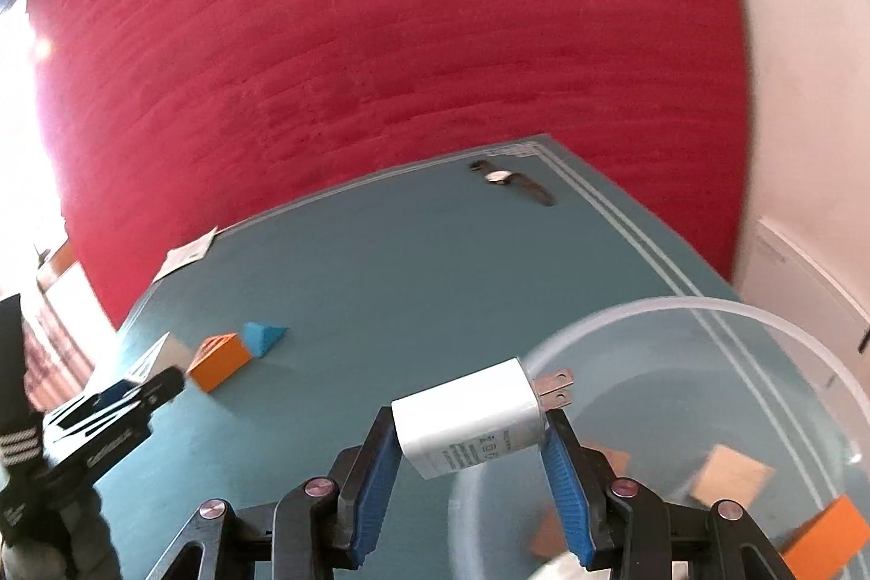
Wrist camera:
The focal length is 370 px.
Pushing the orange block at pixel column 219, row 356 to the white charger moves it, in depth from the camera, closer
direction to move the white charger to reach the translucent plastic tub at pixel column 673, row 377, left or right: right
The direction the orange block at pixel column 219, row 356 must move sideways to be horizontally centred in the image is right.
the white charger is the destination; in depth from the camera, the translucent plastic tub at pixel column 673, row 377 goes closer
